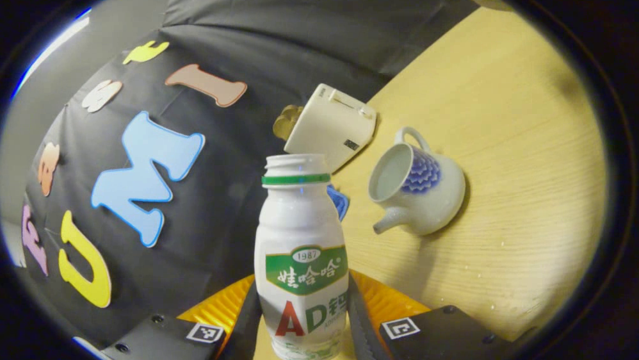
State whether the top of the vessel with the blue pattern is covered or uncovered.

Uncovered, no lid

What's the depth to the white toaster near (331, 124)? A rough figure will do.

The white toaster near (331, 124) lies at roughly 402mm from the camera.

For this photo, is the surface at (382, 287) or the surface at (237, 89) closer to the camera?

Between the surface at (382, 287) and the surface at (237, 89), the lens is nearest to the surface at (382, 287).

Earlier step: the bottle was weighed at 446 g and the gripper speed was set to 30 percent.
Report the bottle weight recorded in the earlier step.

The bottle was weighed at 446 g.

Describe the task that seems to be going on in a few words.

Gripping a white plastic bottle

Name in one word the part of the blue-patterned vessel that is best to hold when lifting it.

Handle

